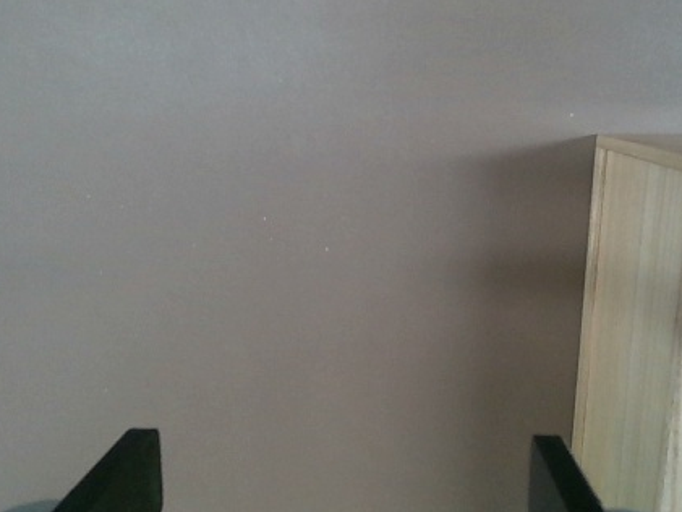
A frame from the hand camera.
Q1. The spot at 478,506 is how far from the camera, in centimetres? Roughly is fine. Just the number.
A1. 65

Q2. Find which of the spot at 149,511 and the spot at 277,177 lies farther from the camera.
A2. spot at 277,177

Q3. camera distance: the spot at 483,119 less than the spot at 396,491? Return a boolean.
A3. true

Q4. Compute the norm of the vector from the spot at 396,491 to the spot at 277,177. Answer in centimetres. Roughly is fine. Just the number.
A4. 35

Q5. camera to the spot at 33,315 distance pls
Answer in centimetres. Roughly is fine. Just the number.
A5. 65

Q6. Give me the depth of the spot at 83,227. Answer in centimetres. Roughly is fine. Just the number.
A6. 62

